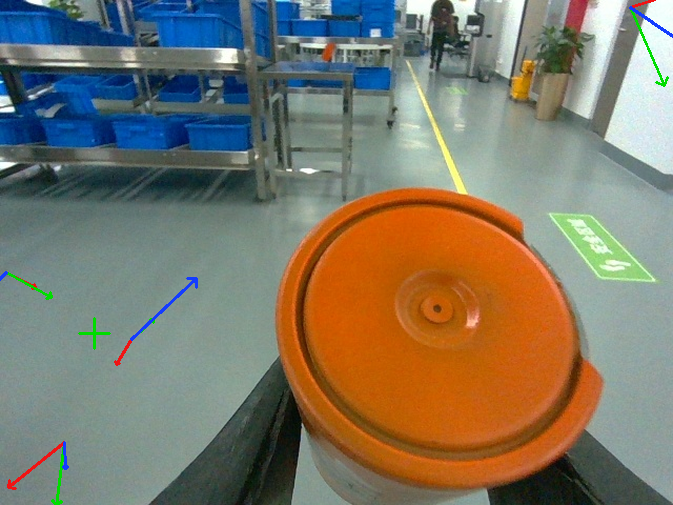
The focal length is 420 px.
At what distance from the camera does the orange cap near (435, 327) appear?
It's 66 mm away.

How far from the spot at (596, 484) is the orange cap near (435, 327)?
31 mm or so.

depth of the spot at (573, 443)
Its depth is about 64 mm.

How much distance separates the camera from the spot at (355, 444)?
Looks like 61 mm.

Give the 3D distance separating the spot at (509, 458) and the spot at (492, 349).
Just about 15 mm.

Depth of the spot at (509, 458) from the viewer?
About 61 mm from the camera.

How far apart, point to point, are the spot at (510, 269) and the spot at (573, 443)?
That's roughly 28 mm.

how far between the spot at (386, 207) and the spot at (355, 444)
The distance is about 37 mm.

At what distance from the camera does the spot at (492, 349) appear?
Around 65 mm.

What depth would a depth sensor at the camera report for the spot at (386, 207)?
About 70 mm.

